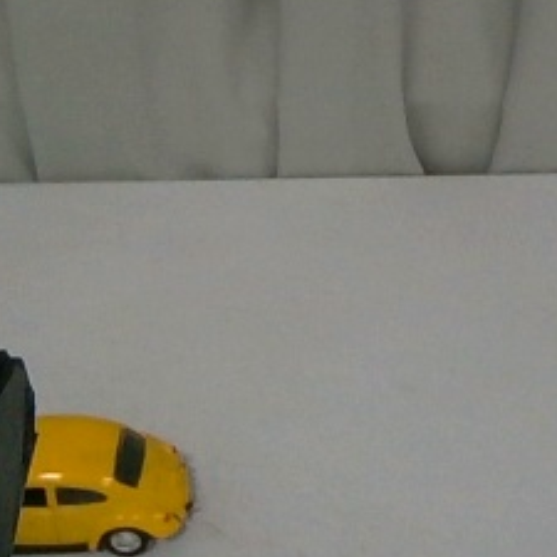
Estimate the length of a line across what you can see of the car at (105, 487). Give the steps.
Physical size ≈ 4.5 cm
Edges: (103, 547), (109, 421)
Size in pixels = √((109 − 103)² + (547 − 421)²) = 126 px
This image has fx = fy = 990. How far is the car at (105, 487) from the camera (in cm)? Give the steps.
Distance from the camera = focal length × physical size / size in pixels = 990 × 4.5 / 126 = 35.4 cm
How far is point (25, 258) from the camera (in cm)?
52.5
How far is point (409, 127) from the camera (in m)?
0.567
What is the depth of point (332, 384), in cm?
44.6
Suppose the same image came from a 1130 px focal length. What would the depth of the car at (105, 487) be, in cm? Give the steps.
Distance from the camera = focal length × physical size / size in pixels = 1130 × 4.5 / 126 = 40.4 cm
